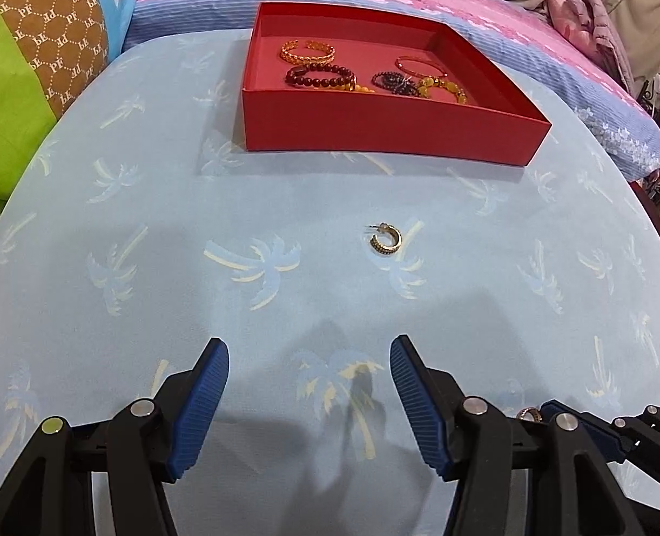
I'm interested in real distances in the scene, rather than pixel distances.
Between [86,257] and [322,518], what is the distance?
0.600 feet

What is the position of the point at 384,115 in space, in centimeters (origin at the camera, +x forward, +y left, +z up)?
(19.7, -3.6, 9.8)

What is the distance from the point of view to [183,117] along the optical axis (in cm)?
22.6

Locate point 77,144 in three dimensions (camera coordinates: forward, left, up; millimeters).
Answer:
(199, 205, 99)

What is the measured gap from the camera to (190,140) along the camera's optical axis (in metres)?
0.213

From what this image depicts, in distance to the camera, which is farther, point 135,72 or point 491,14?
point 491,14

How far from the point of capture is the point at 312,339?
6.03 inches

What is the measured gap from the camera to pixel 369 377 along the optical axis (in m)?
0.147

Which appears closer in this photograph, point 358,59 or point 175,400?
point 175,400

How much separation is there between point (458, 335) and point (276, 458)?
0.353ft

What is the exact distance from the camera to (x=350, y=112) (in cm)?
19.2

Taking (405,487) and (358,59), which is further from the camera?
(358,59)

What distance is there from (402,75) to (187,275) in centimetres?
27.6

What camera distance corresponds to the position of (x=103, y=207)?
0.568ft

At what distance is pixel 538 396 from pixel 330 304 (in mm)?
130

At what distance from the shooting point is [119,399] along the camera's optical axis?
12.2 centimetres

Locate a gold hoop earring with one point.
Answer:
(385,240)

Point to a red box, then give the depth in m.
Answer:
[394, 128], 0.207 m

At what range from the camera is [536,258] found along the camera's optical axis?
19.8 cm
